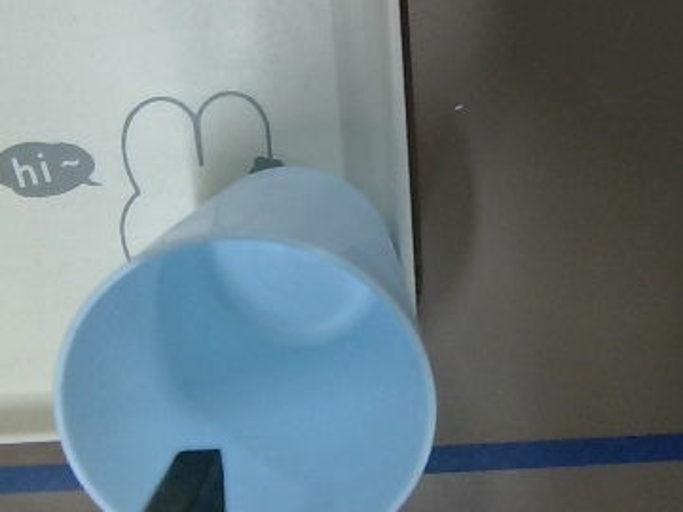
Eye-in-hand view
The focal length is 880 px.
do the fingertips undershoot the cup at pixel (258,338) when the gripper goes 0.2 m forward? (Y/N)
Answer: N
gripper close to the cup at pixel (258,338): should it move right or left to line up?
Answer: Left
